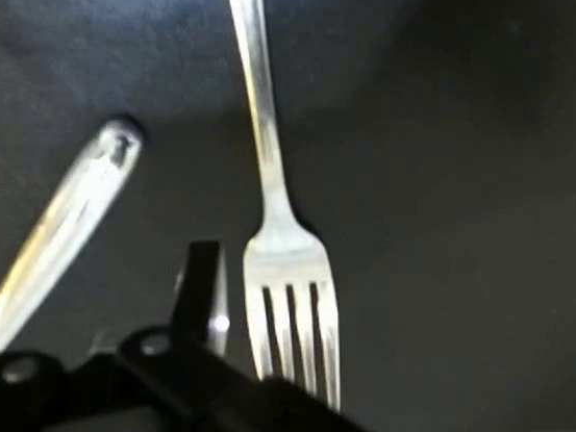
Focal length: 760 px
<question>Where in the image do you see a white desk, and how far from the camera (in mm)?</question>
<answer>No white desk in view, so I can't say.</answer>
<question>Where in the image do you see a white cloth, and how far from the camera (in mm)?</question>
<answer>I can't spot any white cloth.</answer>
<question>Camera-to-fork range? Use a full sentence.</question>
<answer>From the lens, the fork is about 189mm away.</answer>
